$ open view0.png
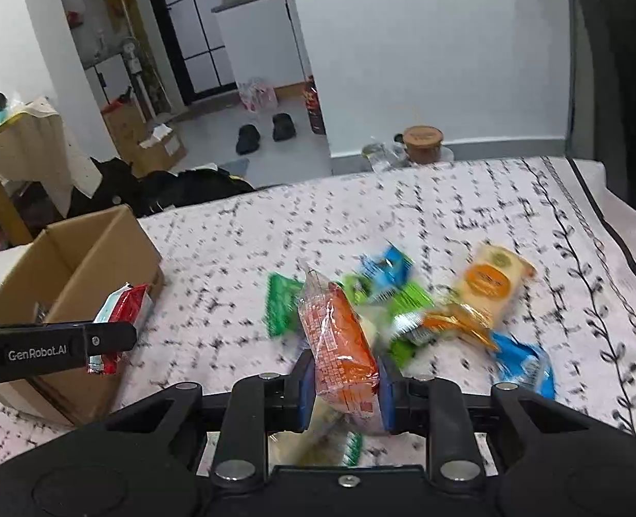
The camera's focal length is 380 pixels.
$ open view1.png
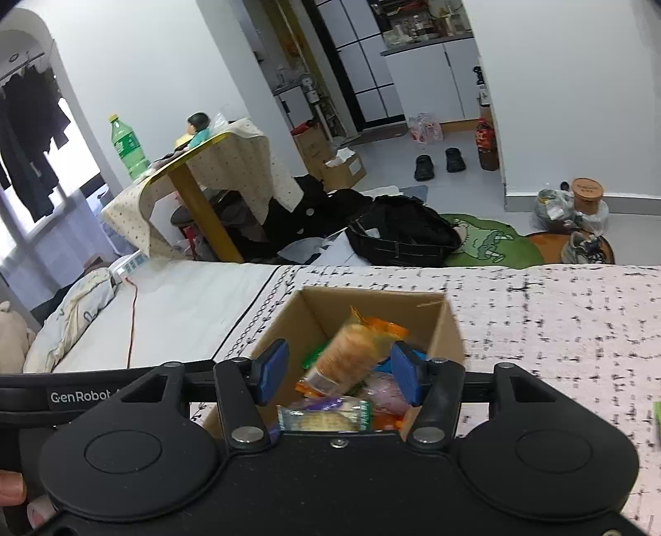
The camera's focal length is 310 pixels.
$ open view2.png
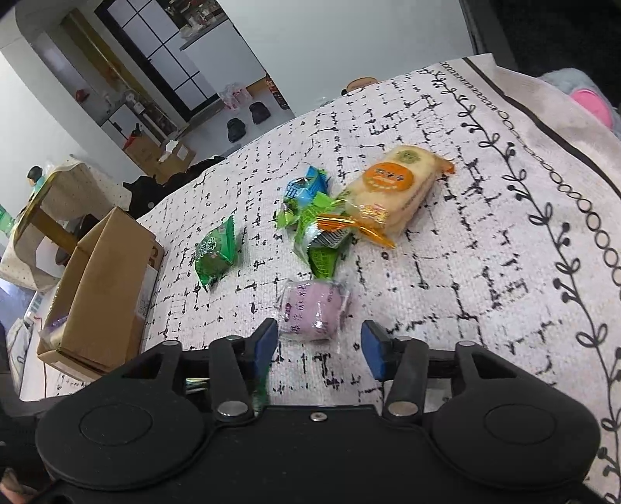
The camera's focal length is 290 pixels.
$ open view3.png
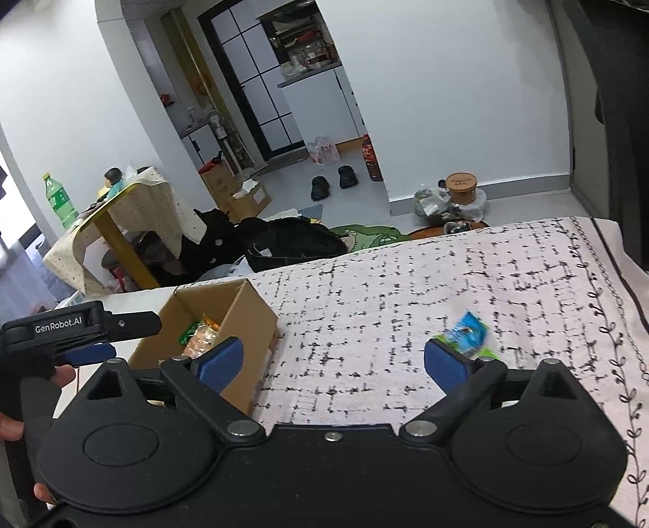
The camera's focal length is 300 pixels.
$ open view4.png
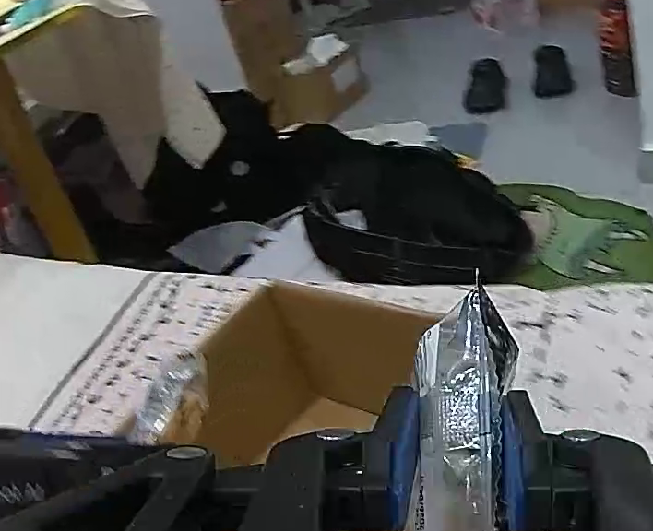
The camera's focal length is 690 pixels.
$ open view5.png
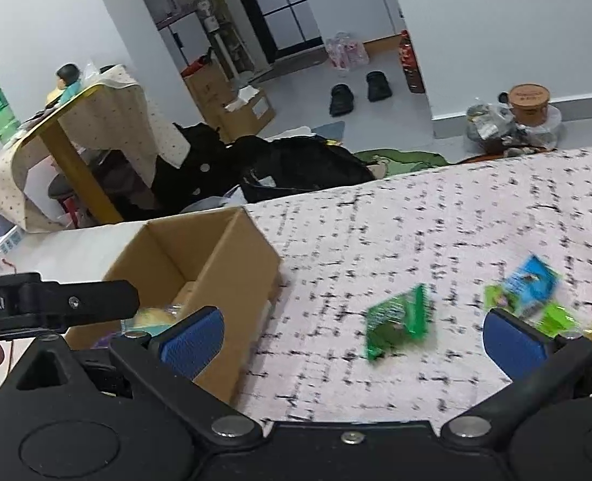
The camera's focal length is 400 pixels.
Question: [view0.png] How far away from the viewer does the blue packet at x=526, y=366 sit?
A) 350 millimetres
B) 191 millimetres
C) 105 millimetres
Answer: B) 191 millimetres

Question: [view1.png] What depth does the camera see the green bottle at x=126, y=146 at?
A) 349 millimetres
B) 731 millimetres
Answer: B) 731 millimetres

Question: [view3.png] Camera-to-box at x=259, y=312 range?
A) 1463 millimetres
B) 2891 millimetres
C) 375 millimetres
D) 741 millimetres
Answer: C) 375 millimetres

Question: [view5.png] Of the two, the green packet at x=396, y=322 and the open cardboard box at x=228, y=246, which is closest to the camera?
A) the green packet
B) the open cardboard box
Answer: A) the green packet

